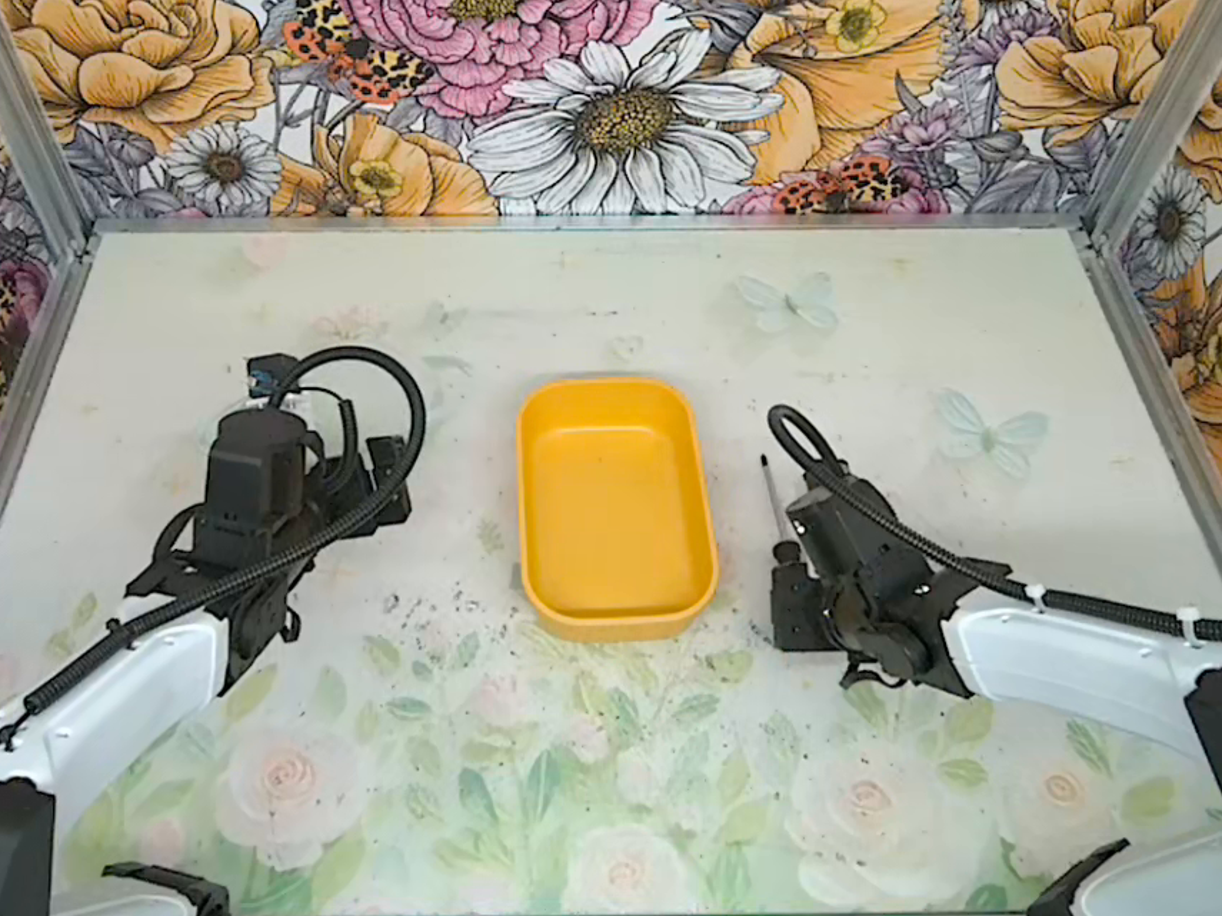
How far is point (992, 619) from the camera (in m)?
0.62
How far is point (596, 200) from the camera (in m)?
1.26
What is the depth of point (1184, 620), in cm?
51.4
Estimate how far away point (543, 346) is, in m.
1.13
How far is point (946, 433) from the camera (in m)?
1.07
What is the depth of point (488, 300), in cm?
117.1
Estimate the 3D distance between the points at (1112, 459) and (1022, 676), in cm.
51.6
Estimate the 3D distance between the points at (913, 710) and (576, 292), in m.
0.53
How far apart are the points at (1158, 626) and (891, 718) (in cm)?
37.8
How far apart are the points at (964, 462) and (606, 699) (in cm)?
42.4
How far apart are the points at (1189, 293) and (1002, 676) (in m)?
0.69
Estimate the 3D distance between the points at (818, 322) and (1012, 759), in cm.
46.0
